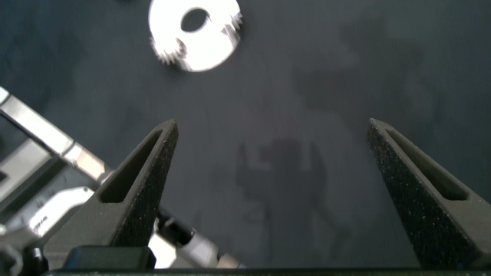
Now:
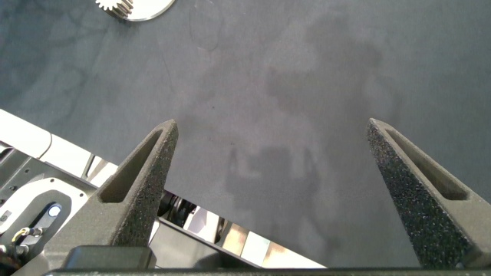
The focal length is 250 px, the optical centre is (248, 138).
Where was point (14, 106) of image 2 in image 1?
[64, 128]
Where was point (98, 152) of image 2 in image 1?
hidden
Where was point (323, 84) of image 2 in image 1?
[359, 169]
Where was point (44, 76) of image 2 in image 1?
[95, 105]
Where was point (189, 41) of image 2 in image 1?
[235, 99]
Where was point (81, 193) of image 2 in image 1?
hidden
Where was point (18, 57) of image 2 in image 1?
[74, 82]
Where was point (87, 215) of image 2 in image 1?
on the gripper
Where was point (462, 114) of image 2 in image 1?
out of view
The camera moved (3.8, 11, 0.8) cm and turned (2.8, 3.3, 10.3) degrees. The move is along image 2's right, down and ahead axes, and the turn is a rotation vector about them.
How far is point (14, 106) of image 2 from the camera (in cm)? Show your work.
Match in image 1: (64, 128)
Lens distortion: small
Corrected for the turn = (64, 128) rotated by (-2.8, -3.3, -10.3) degrees = (43, 176)
Disparity in y = 176 - 106 = 70 px
Pixels from centre = 176 - 138 = 38 px
Depth = (focal length · move down - pixels from centre · move ahead) / disparity = (250 · 11 - 38 · 0.8) / 70 = (2750 - 30.4) / 70 = 2719.6 / 70 = 38.9 cm
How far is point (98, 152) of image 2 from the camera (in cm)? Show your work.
Match in image 1: hidden, so can't triangulate
Depth by eye ≈ 37.6 cm
